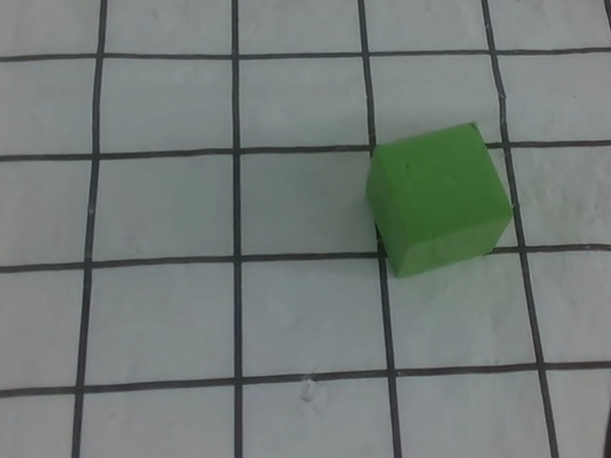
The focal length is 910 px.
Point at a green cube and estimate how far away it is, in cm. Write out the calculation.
Position in the image: (434, 190)
Edges: (420, 135), (456, 262)
Apparent size = sqrt((456 - 420)**2 + (262 - 135)**2) = 132 px
Physical size ~ 4.5 cm
Depth = focal length * physical size / apparent size = 910 * 4.5 / 132 = 31.0 cm
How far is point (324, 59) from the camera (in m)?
0.347
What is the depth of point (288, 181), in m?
0.324
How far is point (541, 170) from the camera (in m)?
0.333
